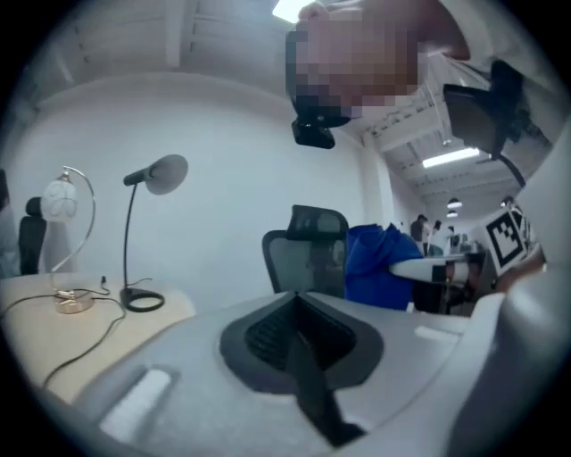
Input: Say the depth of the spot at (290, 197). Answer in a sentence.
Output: In camera coordinates, the spot at (290, 197) has a depth of 117 cm.
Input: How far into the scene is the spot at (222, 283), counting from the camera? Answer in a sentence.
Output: The distance between the lens and the spot at (222, 283) is 85 cm.
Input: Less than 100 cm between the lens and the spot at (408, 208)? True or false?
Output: False.
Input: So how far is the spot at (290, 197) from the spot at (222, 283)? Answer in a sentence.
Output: The distance separating the spot at (290, 197) and the spot at (222, 283) is roughly 87 cm.
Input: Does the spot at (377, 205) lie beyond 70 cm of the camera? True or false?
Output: True.
